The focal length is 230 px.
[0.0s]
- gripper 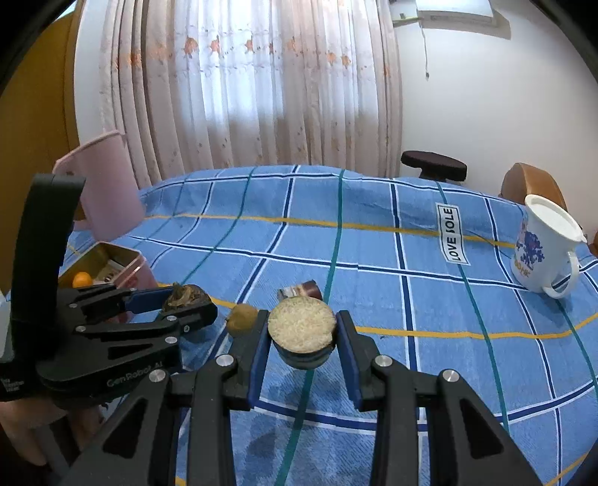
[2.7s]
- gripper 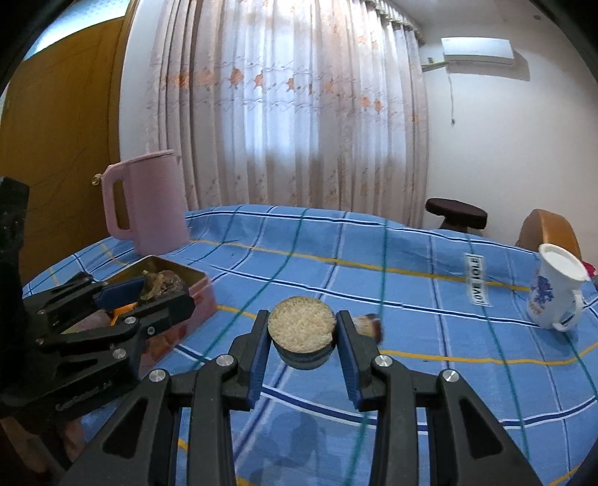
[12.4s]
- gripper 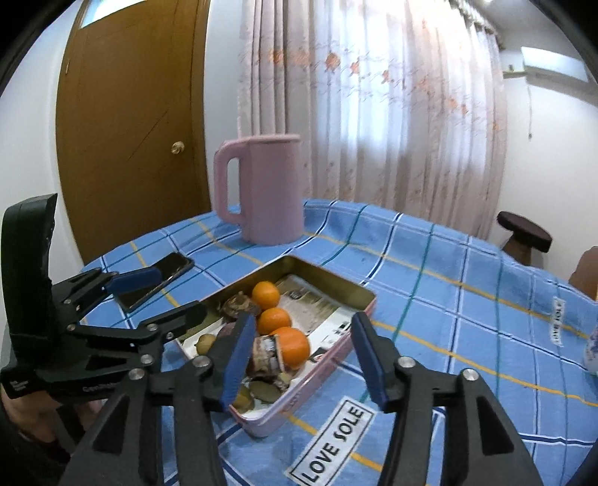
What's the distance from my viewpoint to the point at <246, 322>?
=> 111 mm.
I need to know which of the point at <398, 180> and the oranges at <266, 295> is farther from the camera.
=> The point at <398, 180>.
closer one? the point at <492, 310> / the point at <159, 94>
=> The point at <492, 310>.
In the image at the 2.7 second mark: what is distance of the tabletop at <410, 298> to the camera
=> 271 mm.
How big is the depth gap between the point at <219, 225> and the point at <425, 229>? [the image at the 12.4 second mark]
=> 98 mm.
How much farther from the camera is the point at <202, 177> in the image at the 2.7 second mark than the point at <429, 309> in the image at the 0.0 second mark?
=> 799 mm.
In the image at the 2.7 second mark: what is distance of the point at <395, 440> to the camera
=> 40 mm.
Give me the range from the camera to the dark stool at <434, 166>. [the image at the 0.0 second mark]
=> 1509 mm.
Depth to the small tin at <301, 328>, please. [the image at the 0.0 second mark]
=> 105 mm.
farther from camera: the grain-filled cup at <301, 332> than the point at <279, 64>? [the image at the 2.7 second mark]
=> No.
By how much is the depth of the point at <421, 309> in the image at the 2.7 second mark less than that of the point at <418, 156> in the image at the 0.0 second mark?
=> 1366 mm.
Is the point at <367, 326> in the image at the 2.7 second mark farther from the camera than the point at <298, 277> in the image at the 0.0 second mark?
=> No.
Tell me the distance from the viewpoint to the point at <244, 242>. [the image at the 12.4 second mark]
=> 463 mm.
